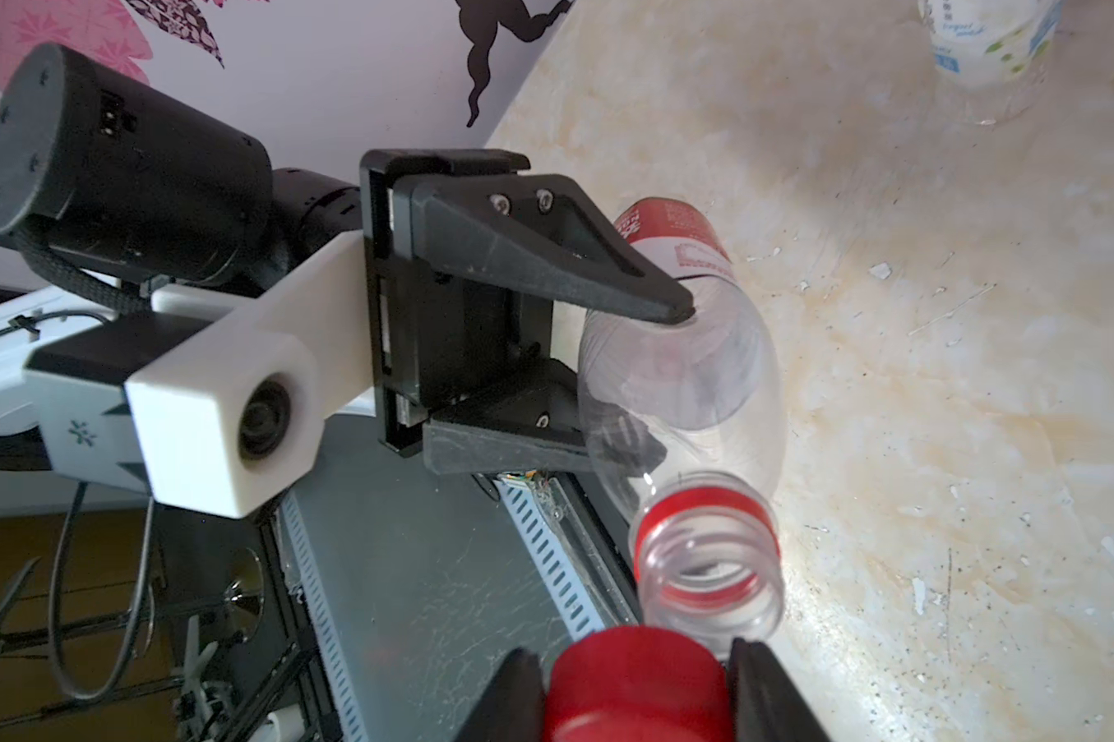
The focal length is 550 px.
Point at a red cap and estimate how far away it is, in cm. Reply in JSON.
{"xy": [640, 736], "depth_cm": 8.1}
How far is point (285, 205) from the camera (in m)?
0.213
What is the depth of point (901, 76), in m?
0.403
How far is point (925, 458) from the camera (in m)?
0.365
